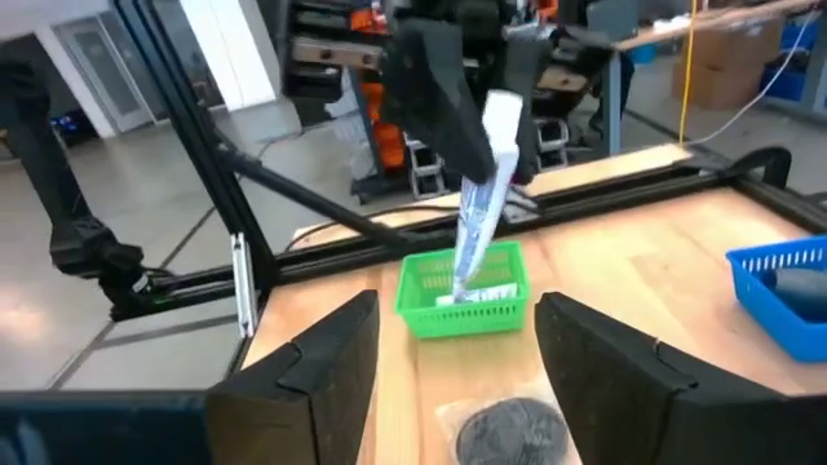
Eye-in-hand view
the small white tube at column 481, row 194 lateral offset: right: 1.9 cm
estimated depth of the small white tube at column 481, row 194: 18.8 cm
